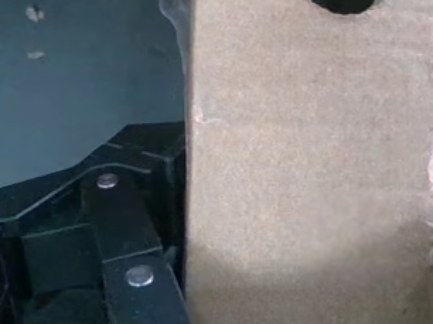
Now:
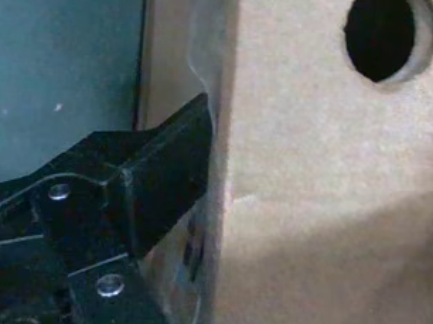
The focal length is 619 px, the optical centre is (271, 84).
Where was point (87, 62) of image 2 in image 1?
hidden
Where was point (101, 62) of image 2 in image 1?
hidden
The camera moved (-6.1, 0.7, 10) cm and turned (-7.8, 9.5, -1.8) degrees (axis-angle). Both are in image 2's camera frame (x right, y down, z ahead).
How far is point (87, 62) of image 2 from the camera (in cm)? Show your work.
Match in image 1: hidden, so can't triangulate
Estimated depth: about 27.3 cm
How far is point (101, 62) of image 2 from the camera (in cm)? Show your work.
Match in image 1: hidden, so can't triangulate
Estimated depth: about 27.4 cm
